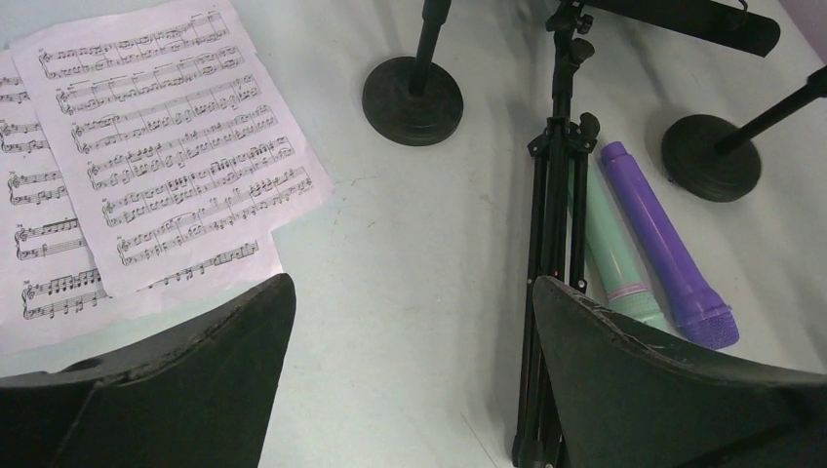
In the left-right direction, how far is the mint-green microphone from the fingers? right 7.9 in
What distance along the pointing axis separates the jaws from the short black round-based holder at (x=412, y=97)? approx. 12.5 in
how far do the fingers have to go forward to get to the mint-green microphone approx. 4.8 in
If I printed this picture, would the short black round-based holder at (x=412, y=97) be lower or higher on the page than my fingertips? higher
